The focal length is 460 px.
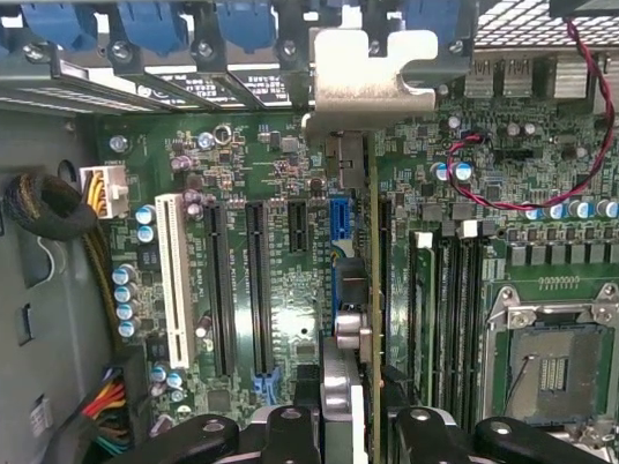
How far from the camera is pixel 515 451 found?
0.292ft

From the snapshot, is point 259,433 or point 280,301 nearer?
point 259,433

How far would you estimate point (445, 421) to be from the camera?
4.12 inches

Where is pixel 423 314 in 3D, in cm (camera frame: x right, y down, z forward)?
(5.9, 4.3, 23.5)

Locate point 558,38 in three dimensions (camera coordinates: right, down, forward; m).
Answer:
(0.094, -0.073, 0.167)

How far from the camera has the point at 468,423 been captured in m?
0.245

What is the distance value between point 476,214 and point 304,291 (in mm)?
96

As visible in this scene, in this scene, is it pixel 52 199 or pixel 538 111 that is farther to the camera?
pixel 538 111

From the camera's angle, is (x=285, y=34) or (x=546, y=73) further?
(x=546, y=73)

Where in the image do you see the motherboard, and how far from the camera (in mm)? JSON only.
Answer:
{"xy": [282, 301], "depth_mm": 235}

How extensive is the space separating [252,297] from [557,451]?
0.166 m

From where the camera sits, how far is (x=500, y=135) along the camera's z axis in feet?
0.710

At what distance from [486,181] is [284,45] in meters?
0.150

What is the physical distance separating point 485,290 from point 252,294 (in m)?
0.121

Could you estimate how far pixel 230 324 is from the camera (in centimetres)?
23.5

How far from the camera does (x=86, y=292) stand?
22.0 centimetres

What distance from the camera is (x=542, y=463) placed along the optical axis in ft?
0.279

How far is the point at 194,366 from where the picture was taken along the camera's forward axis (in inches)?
9.46
